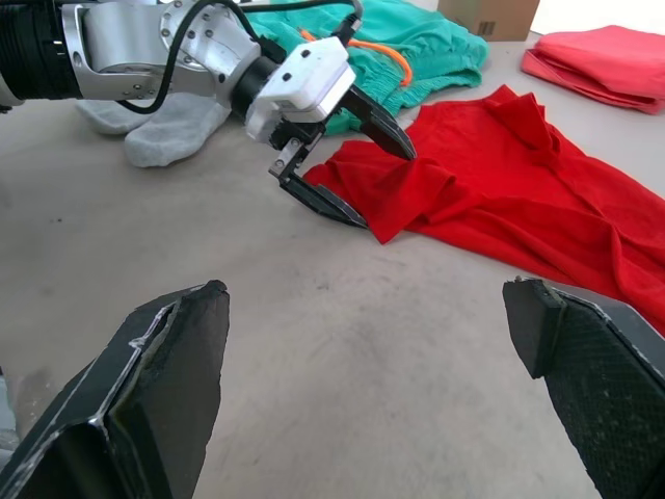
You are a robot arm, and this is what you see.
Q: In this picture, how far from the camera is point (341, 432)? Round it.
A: 20 centimeters
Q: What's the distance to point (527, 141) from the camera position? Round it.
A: 38 centimeters
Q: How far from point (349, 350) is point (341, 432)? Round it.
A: 5 centimeters
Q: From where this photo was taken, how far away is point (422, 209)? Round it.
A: 30 centimeters
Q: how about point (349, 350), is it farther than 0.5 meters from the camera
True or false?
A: false
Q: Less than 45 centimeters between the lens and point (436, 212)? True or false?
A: true
